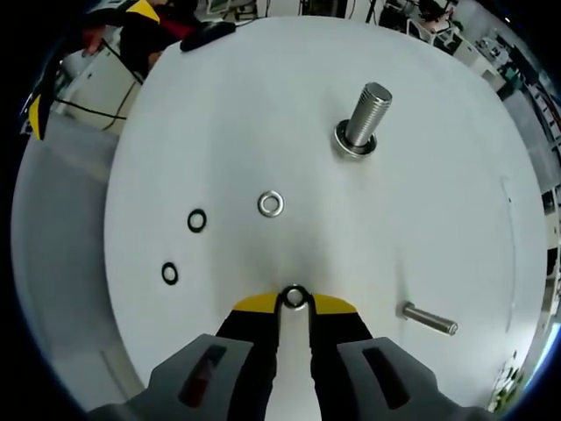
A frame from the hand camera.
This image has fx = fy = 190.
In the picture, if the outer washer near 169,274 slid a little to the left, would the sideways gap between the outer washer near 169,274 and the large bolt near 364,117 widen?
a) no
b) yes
b

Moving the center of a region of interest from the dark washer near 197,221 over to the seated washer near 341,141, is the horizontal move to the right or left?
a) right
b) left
a

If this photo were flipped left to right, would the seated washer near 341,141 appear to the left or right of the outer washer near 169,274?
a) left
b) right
a

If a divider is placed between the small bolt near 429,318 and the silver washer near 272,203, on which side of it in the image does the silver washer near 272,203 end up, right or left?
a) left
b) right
a

